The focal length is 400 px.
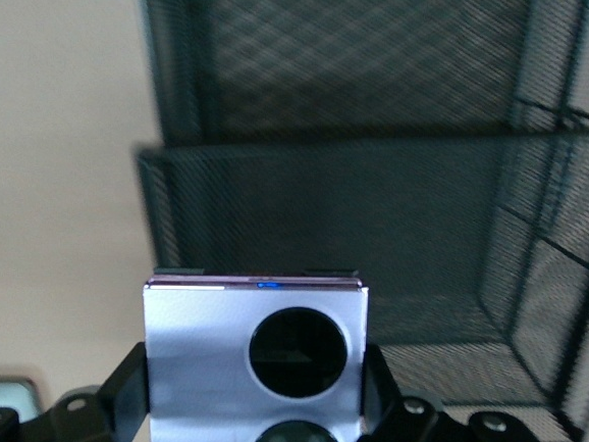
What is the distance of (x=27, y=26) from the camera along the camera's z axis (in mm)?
289

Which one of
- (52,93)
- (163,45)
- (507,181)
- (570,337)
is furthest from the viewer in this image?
(507,181)

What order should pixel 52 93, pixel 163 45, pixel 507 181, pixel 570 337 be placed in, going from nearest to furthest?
pixel 163 45, pixel 570 337, pixel 52 93, pixel 507 181

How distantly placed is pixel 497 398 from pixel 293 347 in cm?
22.0

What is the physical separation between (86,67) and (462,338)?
386 mm

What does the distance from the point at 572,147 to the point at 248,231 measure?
0.248 metres

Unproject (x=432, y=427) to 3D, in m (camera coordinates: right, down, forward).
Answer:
(0.036, 0.053, 0.103)

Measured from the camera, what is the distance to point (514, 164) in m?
0.327

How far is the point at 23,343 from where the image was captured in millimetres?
408

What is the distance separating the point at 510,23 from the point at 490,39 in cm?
1.6

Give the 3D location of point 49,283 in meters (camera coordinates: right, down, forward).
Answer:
(-0.239, 0.061, 0.379)

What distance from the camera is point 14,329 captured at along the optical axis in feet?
1.314

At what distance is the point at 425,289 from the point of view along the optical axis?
384 mm

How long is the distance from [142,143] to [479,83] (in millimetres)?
278

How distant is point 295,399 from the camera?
0.139m

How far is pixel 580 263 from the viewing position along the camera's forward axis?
24.4cm

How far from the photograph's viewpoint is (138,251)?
14.42 inches

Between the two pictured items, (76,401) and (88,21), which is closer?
(76,401)

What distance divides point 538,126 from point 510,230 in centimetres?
8.9

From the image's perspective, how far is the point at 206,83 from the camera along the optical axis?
306 millimetres

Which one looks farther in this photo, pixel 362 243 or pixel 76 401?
pixel 362 243

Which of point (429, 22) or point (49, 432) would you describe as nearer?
point (49, 432)

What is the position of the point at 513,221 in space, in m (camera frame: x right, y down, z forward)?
(0.180, 0.000, 0.326)
